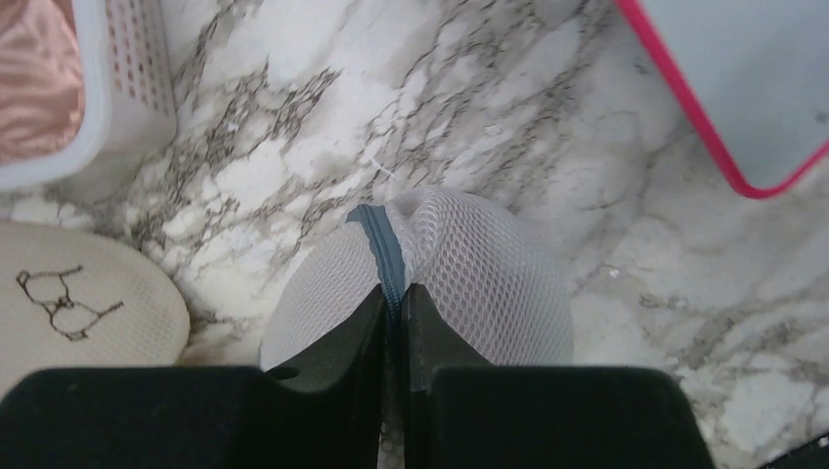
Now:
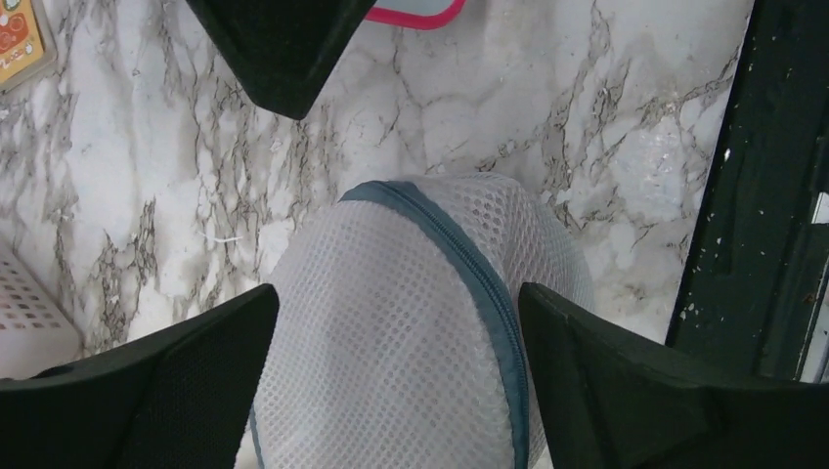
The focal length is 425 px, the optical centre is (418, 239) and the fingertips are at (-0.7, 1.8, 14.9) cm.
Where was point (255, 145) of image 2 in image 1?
[475, 112]
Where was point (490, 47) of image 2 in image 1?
[738, 216]
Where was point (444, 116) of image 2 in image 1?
[653, 236]
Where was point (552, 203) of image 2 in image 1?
[672, 369]
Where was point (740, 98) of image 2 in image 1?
out of view
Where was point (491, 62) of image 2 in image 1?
[728, 228]
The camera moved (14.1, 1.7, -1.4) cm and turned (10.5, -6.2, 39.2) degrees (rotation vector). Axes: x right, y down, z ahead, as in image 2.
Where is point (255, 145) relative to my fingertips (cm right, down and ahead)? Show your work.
Match in image 1: (475, 112)
Lens distortion: small
With the camera's turn undone = (475, 112) rotated by (-10.5, 6.2, -39.2) degrees = (450, 165)
Parallax in x = 450 − 255 = 195 px
Pixels from centre = 450 − 418 = 32 px
Depth = (focal length × move right − pixels from centre × move ahead) / parallax = (425 × 14.1 − 32 × (-1.4)) / 195 = (5992.5 − (-44.8)) / 195 = 6037.3 / 195 = 31.0 cm
Right of the camera = (x − centre x) × depth / focal length = (255 − 418) × 31.0 / 425 = -11.9 cm
Down from the camera = (y − centre y) × depth / focal length = (145 − 239) × 31.0 / 425 = -6.9 cm
From the fingertips = (right, down, depth) − fingertips = (-11.9, -6.9, 31.0) − (-0.7, 1.8, 14.9) = (-11.2, -8.7, 16.1) cm
Between the fingers? no
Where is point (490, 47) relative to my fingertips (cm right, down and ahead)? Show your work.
Match in image 1: (738, 216)
Lens distortion: small
With the camera's turn undone = (738, 216) rotated by (-10.5, 6.2, -39.2) degrees = (730, 67)
Parallax in x = 730 − 490 = 240 px
Pixels from centre = 730 − 418 = 312 px
Depth = (focal length × move right − pixels from centre × move ahead) / parallax = (425 × 14.1 − 312 × (-1.4)) / 240 = (5992.5 − (-436.8)) / 240 = 6429.3 / 240 = 26.8 cm
Right of the camera = (x − centre x) × depth / focal length = (490 − 418) × 26.8 / 425 = 4.5 cm
Down from the camera = (y − centre y) × depth / focal length = (47 − 239) × 26.8 / 425 = -12.1 cm
From the fingertips = (right, down, depth) − fingertips = (4.5, -12.1, 26.8) − (-0.7, 1.8, 14.9) = (5.2, -13.9, 11.9) cm
Between the fingers? no
